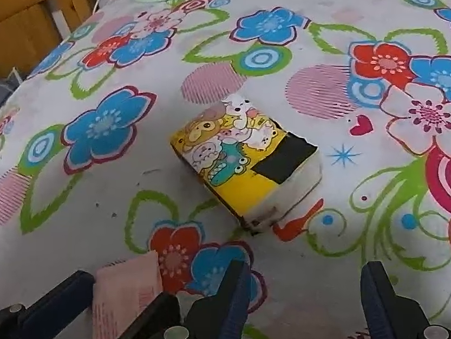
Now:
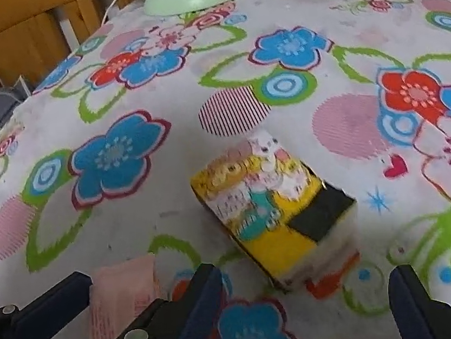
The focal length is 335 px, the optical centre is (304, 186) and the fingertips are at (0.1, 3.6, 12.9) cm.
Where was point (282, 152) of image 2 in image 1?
[253, 110]
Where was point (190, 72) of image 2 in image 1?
[175, 51]
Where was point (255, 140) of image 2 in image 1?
[229, 102]
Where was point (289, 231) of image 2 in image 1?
[255, 174]
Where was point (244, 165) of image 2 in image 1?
[218, 123]
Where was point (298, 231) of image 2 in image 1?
[262, 174]
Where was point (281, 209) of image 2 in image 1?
[248, 157]
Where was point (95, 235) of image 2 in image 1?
[84, 196]
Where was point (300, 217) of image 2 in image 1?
[265, 162]
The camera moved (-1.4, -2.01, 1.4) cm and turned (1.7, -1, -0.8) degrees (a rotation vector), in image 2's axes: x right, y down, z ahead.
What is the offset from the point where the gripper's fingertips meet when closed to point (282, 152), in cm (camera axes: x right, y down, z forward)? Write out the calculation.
In image 1: (253, 110)
Lens distortion: too large to triangulate
Depth by eye: about 17.2 cm
Right of the camera = (x - centre x) * depth / focal length = (282 - 304) * 17.2 / 335 = -1.1 cm
Down from the camera = (y - centre y) * depth / focal length = (152 - 186) * 17.2 / 335 = -1.7 cm
From the fingertips = (right, down, depth) - fingertips = (-1.1, -1.7, 17.2) - (0.1, 3.6, 12.9) = (-1.2, -5.3, 4.3) cm
If I closed now, would that point be between the fingertips? no
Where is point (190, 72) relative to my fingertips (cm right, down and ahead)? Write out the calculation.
In image 1: (175, 51)
Lens distortion: too large to triangulate
Depth by eye: about 27.4 cm
Right of the camera: about -10.2 cm
Down from the camera: about -10.1 cm
From the fingertips = (right, down, depth) - fingertips = (-10.2, -10.1, 27.4) - (0.1, 3.6, 12.9) = (-10.3, -13.7, 14.5) cm
If I closed now, would that point be between the fingertips? no
